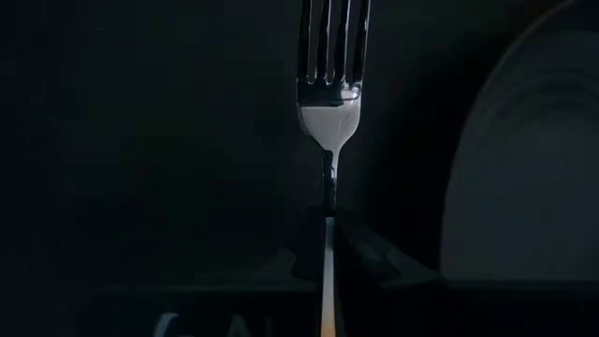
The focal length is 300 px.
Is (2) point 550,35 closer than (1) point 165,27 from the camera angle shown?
No

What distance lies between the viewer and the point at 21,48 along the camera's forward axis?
10.1cm

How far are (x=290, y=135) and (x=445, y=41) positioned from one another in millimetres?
105

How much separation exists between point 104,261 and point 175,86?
0.237ft

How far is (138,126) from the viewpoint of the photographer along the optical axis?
115mm

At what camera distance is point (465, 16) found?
0.170m

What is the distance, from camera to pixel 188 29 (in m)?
0.120

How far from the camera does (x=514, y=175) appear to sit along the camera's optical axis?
0.193 m

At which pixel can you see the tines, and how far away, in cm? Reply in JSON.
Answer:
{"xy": [334, 42], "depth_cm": 9.5}

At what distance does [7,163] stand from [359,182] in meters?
0.138

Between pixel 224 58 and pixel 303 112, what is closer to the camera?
pixel 303 112

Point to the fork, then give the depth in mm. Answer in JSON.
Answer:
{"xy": [333, 103], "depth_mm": 97}

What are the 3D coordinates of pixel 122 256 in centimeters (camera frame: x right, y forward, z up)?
(-6.9, 11.6, -3.2)

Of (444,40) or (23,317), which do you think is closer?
(23,317)

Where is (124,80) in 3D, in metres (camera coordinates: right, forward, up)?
(-0.067, 0.113, 0.034)

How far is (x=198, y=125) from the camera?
12.3 centimetres

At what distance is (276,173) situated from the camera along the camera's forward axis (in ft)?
0.446

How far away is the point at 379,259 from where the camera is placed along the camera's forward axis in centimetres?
6.8
